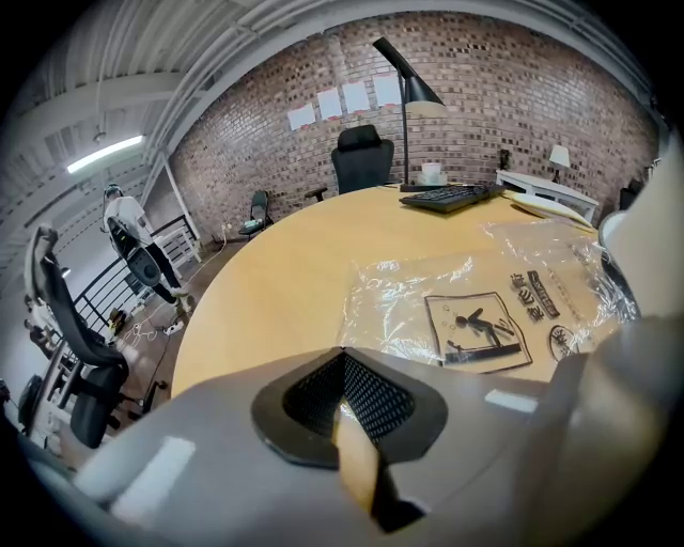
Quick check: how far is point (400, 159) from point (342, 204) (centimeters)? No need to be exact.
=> The Euclidean distance from point (400, 159) to point (342, 204) measures 135 centimeters.
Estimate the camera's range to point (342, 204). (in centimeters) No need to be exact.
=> Relative to the camera, point (342, 204) sits at a depth of 48 centimeters.
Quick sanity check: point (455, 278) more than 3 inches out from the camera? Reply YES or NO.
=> YES
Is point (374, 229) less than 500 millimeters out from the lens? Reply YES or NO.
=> YES
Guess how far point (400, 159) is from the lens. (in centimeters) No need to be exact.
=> From the lens, point (400, 159) is about 132 centimeters away.
